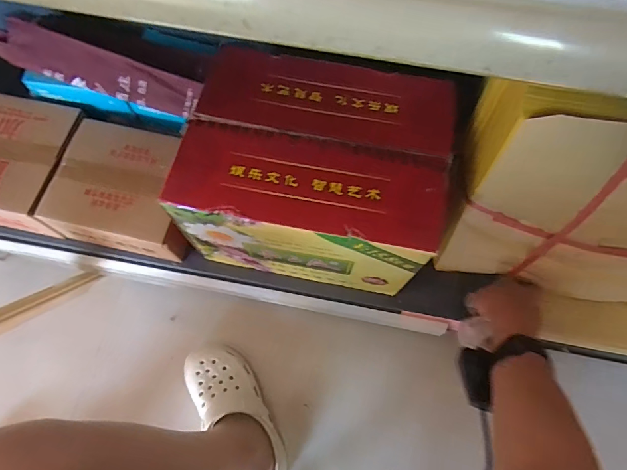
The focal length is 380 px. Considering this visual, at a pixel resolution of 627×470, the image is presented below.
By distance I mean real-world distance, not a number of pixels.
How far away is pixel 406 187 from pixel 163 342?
543mm

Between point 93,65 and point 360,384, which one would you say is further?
point 360,384

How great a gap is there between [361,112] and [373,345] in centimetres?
42.6

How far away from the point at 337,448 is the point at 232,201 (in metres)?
0.481

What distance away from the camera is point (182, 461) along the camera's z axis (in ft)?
1.426

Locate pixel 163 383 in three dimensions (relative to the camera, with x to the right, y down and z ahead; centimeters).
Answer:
(-27.8, 27.4, 70.5)

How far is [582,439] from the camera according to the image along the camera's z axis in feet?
1.007

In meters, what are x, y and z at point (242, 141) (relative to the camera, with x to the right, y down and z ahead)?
(-0.086, -0.113, 0.458)

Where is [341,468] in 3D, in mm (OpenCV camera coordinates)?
(47, 392, 640)

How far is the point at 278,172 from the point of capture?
44.6 cm

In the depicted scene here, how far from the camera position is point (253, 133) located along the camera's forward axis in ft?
1.516

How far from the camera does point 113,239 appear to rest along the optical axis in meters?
0.585

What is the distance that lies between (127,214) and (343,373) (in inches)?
17.99

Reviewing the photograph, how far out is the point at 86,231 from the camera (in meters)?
0.582

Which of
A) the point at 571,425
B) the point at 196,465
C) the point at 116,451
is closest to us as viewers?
the point at 571,425

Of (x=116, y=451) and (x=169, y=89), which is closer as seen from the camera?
(x=116, y=451)

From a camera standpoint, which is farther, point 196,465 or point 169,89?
point 169,89

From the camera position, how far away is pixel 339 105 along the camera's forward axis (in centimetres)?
48.0

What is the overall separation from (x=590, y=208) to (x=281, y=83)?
383 millimetres

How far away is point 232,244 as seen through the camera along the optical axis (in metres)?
0.517

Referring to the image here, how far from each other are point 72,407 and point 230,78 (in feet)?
2.027

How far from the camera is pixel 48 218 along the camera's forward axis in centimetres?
57.4

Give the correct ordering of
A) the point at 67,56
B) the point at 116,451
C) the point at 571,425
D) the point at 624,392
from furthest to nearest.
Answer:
the point at 624,392 > the point at 67,56 > the point at 116,451 > the point at 571,425
